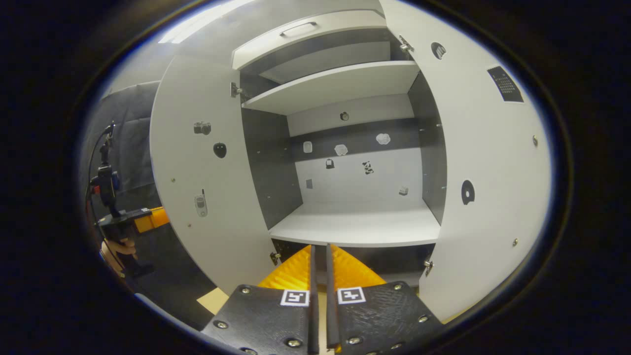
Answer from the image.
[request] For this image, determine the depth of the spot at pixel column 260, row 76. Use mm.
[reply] I'd estimate 470 mm.
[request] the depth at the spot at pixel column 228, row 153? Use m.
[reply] Roughly 0.390 m.
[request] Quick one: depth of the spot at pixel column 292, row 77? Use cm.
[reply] I'd say 54.9 cm.
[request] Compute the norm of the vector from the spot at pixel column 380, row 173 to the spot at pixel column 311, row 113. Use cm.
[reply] Just about 38.3 cm.
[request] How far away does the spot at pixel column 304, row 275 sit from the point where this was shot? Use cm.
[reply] Estimated at 8.9 cm.
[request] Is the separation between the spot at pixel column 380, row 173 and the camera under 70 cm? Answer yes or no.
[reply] Yes
